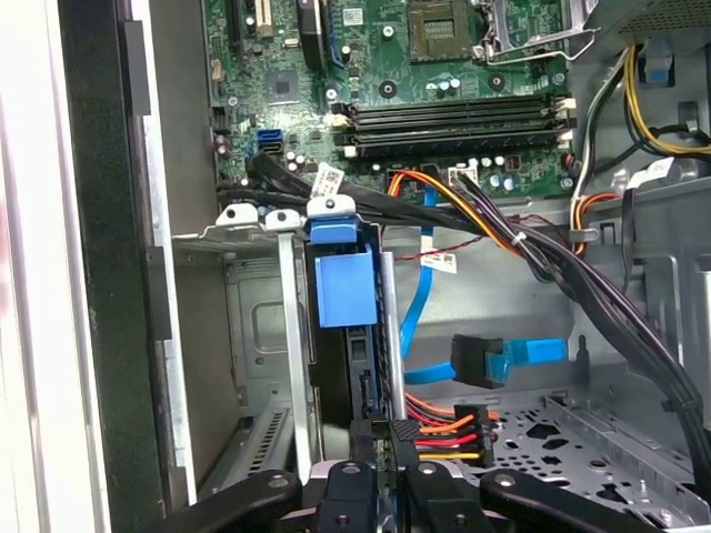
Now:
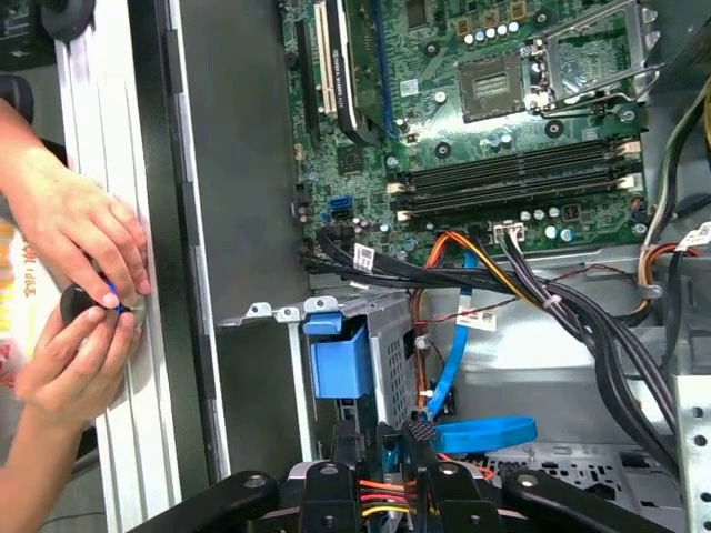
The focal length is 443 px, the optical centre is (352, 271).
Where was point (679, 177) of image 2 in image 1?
[596, 139]
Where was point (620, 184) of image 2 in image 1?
[561, 136]
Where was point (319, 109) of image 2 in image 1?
[247, 21]
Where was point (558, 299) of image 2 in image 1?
[524, 236]
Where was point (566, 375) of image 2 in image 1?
[496, 327]
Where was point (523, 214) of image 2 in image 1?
[471, 161]
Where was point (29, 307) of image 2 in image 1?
out of view
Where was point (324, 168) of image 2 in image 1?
[248, 93]
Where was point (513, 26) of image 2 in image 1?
out of view
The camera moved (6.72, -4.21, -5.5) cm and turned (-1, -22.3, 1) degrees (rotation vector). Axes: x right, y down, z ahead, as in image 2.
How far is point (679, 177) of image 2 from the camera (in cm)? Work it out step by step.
Match in image 1: (596, 139)
Lens distortion: small
Without the rotation = (596, 139) rotated by (1, 22.3, -1) degrees = (901, 68)
Parallax in x = 901 − 679 = 222 px
Pixels from centre = 901 − 352 = 549 px
Depth = (focal length × move right − pixels from centre × move ahead) ÷ parallax = (443 × 6.72 − 549 × (-5.5)) ÷ 222 = (2976.96 − (-3019.5)) ÷ 222 = 5996.46 ÷ 222 = 27.0 cm
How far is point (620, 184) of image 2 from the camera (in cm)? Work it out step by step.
Match in image 1: (561, 136)
Lens distortion: small
Without the rotation = (561, 136) rotated by (1, 22.3, -1) degrees = (835, 73)
Parallax in x = 835 − 620 = 215 px
Pixels from centre = 835 − 352 = 483 px
Depth = (focal length × move right − pixels from centre × move ahead) ÷ parallax = (443 × 6.72 − 483 × (-5.5)) ÷ 215 = (2976.96 − (-2656.5)) ÷ 215 = 5633.46 ÷ 215 = 26.2 cm
